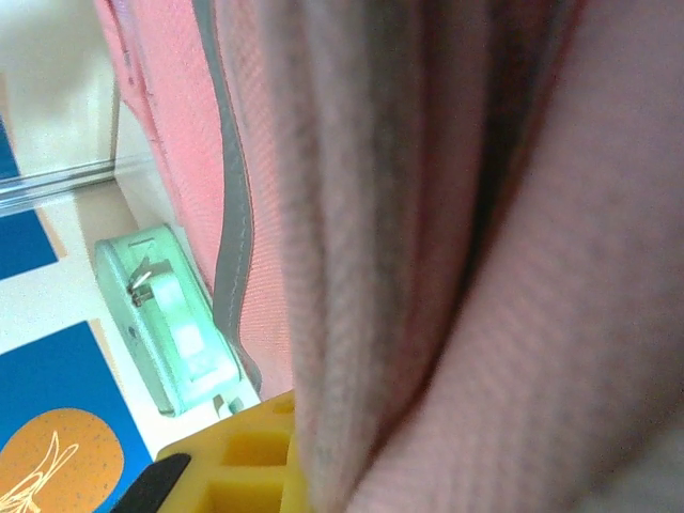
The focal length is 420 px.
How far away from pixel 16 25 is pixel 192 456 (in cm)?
54.8

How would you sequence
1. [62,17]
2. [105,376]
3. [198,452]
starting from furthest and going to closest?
1. [105,376]
2. [62,17]
3. [198,452]

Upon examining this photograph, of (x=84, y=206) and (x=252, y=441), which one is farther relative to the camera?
(x=84, y=206)

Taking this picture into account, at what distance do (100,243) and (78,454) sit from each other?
0.34m

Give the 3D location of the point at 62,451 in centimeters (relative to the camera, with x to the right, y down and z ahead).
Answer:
(-40.9, 28.7, 61.2)

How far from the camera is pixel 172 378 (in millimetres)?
511

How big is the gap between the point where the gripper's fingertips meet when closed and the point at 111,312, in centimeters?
66.2

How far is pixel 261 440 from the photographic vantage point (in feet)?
0.24

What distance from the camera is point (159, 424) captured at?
68.5 cm

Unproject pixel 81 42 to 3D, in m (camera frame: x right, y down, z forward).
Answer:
(-0.300, -0.249, 0.483)

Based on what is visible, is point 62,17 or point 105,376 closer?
point 62,17

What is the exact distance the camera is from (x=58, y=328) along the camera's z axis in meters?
0.66

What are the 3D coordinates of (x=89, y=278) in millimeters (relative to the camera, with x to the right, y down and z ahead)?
(-422, 37, 701)

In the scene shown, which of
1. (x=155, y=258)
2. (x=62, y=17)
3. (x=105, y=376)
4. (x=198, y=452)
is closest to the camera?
(x=198, y=452)

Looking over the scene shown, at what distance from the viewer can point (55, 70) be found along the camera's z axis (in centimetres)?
50.1

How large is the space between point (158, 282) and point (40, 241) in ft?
1.03

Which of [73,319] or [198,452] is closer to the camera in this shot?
[198,452]

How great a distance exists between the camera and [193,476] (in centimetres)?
5.8

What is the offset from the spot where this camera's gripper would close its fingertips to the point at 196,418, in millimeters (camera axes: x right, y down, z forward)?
(-247, 243, 620)

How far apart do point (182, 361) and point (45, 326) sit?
0.29 m

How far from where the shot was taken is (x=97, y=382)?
2.168 feet

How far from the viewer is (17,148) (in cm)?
59.7

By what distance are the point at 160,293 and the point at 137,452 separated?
0.31 metres

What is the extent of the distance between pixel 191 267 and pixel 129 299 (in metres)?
0.09

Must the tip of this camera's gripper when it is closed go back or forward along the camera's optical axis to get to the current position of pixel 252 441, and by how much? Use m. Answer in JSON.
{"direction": "back", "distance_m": 0.022}

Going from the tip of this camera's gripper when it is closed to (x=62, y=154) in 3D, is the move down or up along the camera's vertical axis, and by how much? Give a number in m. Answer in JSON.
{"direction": "up", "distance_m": 0.195}

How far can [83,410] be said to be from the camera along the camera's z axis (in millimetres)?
641
